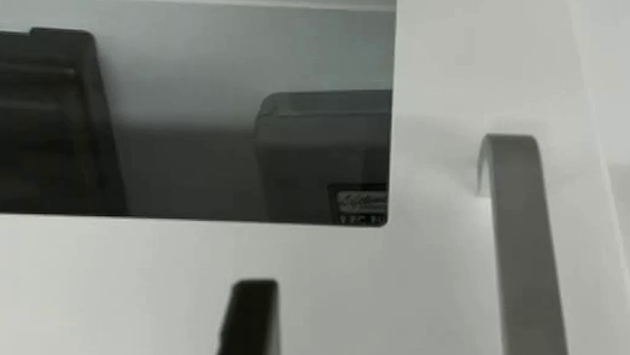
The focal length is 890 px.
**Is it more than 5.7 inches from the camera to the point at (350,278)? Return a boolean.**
true

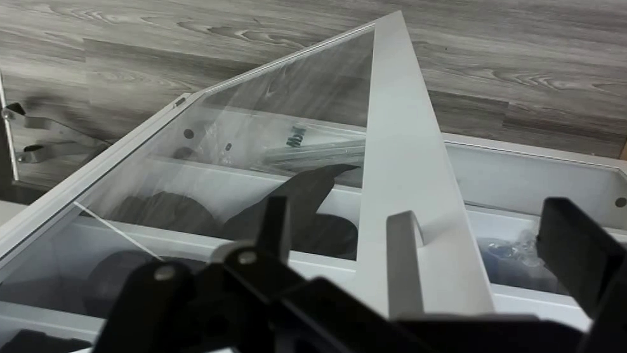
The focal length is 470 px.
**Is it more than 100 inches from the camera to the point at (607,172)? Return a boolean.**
false

